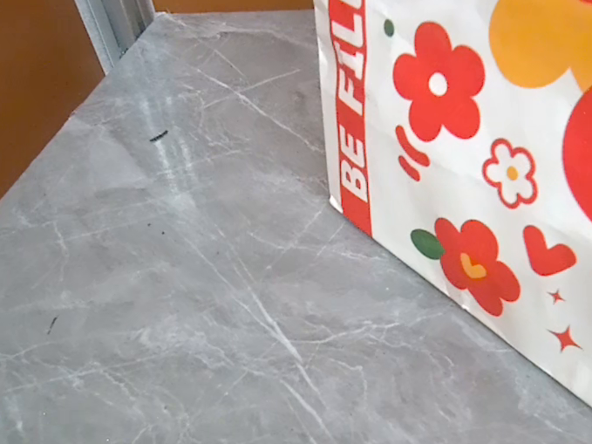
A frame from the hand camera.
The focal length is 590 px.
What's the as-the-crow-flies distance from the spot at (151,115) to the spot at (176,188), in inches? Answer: 3.1 in
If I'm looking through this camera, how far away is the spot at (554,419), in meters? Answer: 0.181 m
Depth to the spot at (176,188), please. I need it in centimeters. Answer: 30.9 cm
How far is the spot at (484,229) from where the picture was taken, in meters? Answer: 0.188 m
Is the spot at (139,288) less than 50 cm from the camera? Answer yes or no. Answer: yes
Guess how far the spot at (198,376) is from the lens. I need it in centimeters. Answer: 21.9 cm
